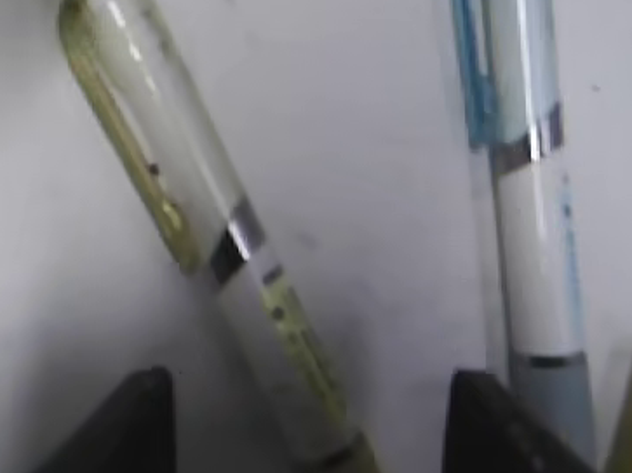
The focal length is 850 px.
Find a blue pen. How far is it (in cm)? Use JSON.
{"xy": [521, 190], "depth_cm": 14.9}
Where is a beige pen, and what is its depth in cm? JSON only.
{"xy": [241, 289], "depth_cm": 13.7}
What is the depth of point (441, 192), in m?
0.147
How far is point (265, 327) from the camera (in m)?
0.137
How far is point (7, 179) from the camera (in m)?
0.133
